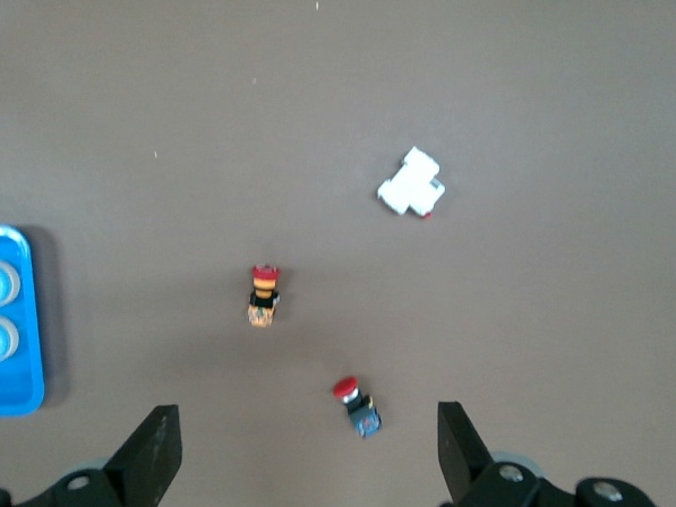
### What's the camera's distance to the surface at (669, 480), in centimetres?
62.5

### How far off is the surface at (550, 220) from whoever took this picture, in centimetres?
59.3

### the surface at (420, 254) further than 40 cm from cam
Yes.

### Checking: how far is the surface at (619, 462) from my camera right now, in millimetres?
624

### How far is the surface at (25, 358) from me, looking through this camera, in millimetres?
623

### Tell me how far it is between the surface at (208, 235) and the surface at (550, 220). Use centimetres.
46.8

